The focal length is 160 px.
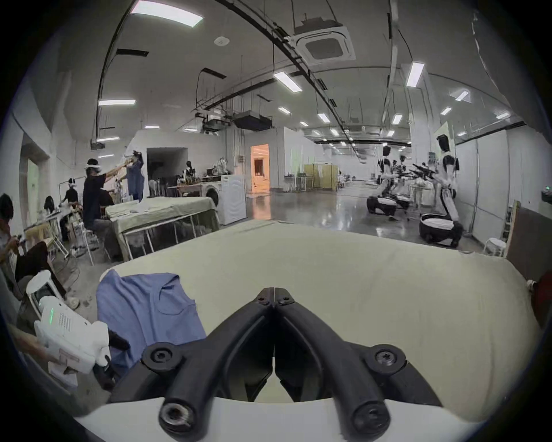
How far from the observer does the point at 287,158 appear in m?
6.910

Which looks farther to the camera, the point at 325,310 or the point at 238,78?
the point at 238,78

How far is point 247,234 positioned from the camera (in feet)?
3.171

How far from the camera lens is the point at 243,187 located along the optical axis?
9.780ft

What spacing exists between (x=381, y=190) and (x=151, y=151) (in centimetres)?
782.0

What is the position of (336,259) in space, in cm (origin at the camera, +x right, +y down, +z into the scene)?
(25.1, 15.8, 63.7)

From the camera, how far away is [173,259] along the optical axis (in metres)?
0.655

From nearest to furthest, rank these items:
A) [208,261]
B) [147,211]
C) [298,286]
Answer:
[298,286] < [208,261] < [147,211]

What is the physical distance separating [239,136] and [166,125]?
3.630 metres

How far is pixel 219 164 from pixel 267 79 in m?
3.458

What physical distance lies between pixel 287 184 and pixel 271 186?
0.896 metres

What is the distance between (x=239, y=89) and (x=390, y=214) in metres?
5.813

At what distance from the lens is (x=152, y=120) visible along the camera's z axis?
14.333ft

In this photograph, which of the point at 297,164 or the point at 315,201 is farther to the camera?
the point at 297,164

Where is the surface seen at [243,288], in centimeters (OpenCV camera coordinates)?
(-10.1, 21.1, 48.0)

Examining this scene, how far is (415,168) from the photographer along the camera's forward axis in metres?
1.699

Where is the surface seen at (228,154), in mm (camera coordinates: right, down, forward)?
(-2341, -3320, 7428)

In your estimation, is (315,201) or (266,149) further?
(266,149)

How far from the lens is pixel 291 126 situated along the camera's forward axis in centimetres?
718.3

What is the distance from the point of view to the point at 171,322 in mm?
310

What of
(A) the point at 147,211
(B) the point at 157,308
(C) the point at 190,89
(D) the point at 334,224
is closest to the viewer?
(B) the point at 157,308

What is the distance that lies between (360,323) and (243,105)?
8.158 metres

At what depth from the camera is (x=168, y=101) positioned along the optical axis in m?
4.221
